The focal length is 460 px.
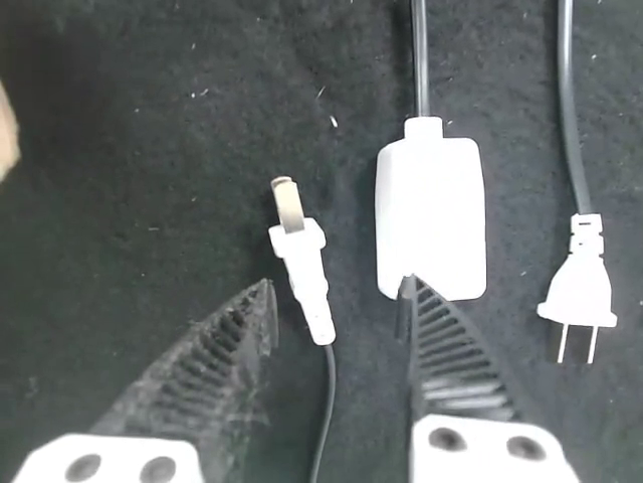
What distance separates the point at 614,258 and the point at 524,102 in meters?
0.068

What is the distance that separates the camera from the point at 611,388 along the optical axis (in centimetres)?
17.4

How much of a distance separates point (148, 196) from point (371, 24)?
0.292 ft

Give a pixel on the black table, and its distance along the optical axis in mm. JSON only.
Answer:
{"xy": [121, 150], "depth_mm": 135}

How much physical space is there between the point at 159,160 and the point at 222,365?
0.070m

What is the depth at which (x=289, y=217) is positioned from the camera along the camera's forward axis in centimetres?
12.4

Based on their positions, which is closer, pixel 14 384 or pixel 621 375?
pixel 14 384

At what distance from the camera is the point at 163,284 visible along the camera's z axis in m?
0.139

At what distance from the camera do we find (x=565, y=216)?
0.545ft

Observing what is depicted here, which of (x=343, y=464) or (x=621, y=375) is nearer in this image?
(x=343, y=464)

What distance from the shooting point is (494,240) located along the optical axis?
0.161m

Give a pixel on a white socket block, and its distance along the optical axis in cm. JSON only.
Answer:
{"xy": [431, 215], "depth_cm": 13.6}

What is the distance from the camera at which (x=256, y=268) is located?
14.5 centimetres

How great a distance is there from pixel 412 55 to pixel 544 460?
123 millimetres

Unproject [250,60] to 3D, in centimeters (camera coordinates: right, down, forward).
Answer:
(-2.0, -5.4, 14.1)

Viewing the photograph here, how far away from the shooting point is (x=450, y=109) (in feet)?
0.508

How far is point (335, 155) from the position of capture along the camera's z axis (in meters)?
0.148

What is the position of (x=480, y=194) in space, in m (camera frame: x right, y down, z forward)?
(0.050, -0.012, 0.139)

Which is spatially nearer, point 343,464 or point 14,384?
point 14,384

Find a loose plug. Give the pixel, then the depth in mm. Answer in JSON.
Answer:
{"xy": [300, 252], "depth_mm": 124}
